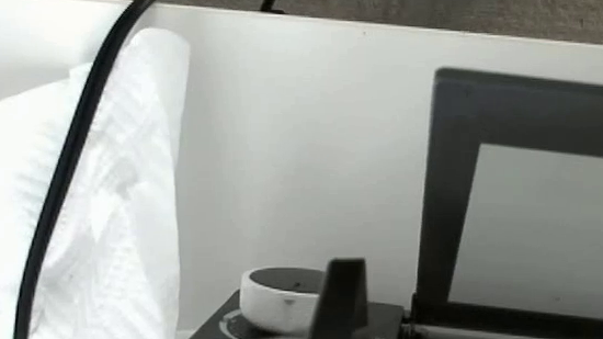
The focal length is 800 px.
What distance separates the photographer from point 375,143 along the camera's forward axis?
1.209ft

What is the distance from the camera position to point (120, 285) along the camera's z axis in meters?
0.307

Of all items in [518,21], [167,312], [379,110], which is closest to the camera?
[167,312]

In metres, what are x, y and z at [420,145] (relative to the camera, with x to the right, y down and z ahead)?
(0.055, -0.011, 0.365)

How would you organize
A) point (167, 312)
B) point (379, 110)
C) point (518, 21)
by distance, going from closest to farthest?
point (167, 312), point (379, 110), point (518, 21)

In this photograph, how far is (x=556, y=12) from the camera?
43.94 inches

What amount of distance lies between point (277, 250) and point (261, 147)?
0.158 ft

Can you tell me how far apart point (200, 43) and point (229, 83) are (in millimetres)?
22

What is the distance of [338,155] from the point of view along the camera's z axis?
37.1 centimetres

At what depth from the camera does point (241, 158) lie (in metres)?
0.378

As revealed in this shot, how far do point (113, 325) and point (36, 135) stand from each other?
0.362 ft

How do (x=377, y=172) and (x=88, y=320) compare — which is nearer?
(x=88, y=320)

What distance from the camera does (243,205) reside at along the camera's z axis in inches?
14.90

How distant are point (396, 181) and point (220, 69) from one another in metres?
0.094

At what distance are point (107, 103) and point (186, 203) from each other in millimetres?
56

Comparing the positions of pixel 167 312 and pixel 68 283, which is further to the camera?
pixel 68 283

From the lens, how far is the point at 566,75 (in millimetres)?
353

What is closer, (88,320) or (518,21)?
(88,320)

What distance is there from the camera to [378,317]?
1.045ft

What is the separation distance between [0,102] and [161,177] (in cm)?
9.2

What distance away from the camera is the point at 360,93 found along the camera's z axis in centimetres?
36.9

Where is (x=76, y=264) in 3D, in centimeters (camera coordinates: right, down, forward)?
(-9.6, 4.2, 36.8)

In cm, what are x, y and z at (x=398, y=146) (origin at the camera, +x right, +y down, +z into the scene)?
(4.5, -1.1, 36.7)
